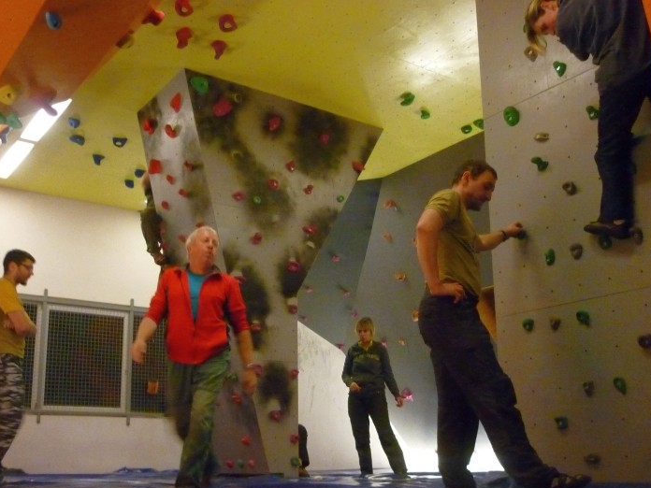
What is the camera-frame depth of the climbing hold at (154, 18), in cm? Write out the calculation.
Opposite edges: (143, 18), (164, 18)
Physical size across the line of sight ≈ 13.3 cm
Size in pixels = 164 − 143 = 21 px
Focal length ≈ 740 px
Distance = focal length × physical size ÷ size in pixels = 740 × 13.3 ÷ 21 = 468.7 cm
